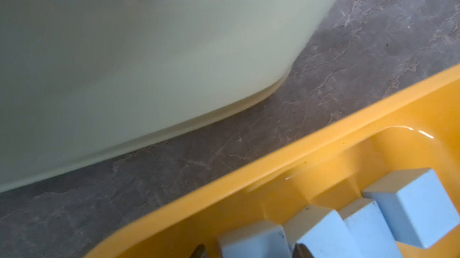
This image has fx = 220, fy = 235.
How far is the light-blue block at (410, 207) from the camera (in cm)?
11.8
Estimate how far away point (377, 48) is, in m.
0.174
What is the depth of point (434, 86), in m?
0.092
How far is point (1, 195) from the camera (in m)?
0.114
